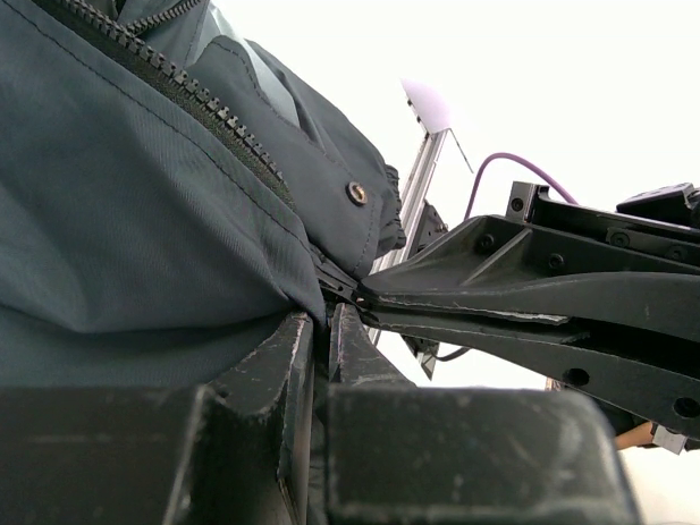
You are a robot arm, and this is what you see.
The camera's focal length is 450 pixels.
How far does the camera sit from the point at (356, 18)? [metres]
Roughly 0.555 m.
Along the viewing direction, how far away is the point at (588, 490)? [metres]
Roughly 0.030 m.
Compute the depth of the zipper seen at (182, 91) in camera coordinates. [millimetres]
Roughly 122 mm.
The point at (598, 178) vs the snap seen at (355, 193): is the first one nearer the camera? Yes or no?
No.
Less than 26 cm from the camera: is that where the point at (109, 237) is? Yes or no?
Yes.
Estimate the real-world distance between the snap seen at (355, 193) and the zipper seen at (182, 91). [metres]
Roughly 0.072 m.
